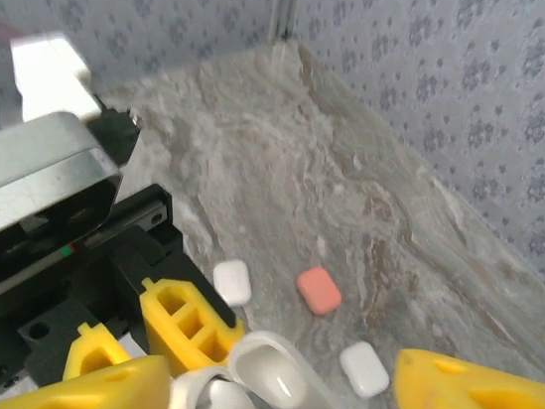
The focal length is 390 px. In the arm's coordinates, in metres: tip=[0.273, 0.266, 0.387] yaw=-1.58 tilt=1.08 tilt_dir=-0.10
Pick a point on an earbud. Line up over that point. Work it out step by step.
Earbud: at (222, 407)
Where the gripper would land: (264, 399)
Error right in the picture ≈ -0.013 m
Error up in the picture ≈ -0.003 m
Picture right, in the arm's axes = (cos(yaw), sin(yaw)) = (cos(-1.58), sin(-1.58)) = (-0.009, -1.000)
Picture up, in the arm's axes = (-sin(yaw), cos(yaw)) = (1.000, -0.009)
Move = error right × picture right + error up × picture up = -0.013 × (-0.009, -1.000) + (-0.003) × (1.000, -0.009) = (-0.003, 0.013) m
New position = tip + move = (0.273, 0.266) + (-0.003, 0.013) = (0.270, 0.279) m
Distance to move = √((-0.003)² + 0.013²) = 0.013 m
Lined up before moving (within 0.02 m)? 0.013 < 0.02, so yes
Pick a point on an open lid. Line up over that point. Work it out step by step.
Open lid: at (281, 367)
Where the gripper would land: (264, 399)
Error right in the picture ≈ 0.005 m
Error up in the picture ≈ 0.009 m
Picture right, in the arm's axes = (cos(yaw), sin(yaw)) = (cos(-1.58), sin(-1.58)) = (-0.009, -1.000)
Picture up, in the arm's axes = (-sin(yaw), cos(yaw)) = (1.000, -0.009)
Move = error right × picture right + error up × picture up = 0.005 × (-0.009, -1.000) + 0.009 × (1.000, -0.009) = (0.009, -0.005) m
New position = tip + move = (0.273, 0.266) + (0.009, -0.005) = (0.282, 0.261) m
Distance to move = √(0.009² + (-0.005)²) = 0.010 m
Lined up before moving (within 0.02 m)? 0.010 < 0.02, so yes
